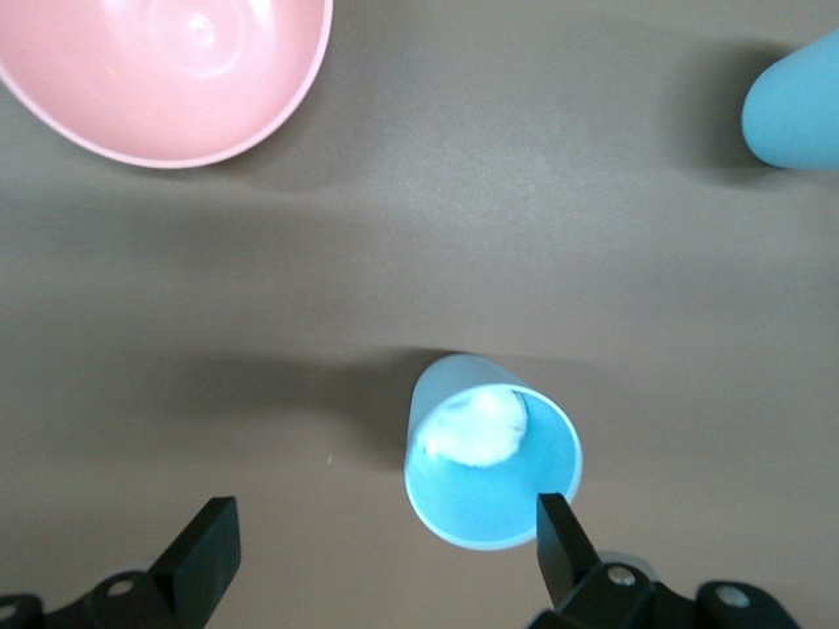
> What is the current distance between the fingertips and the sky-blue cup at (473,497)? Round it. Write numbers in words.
Ten centimetres
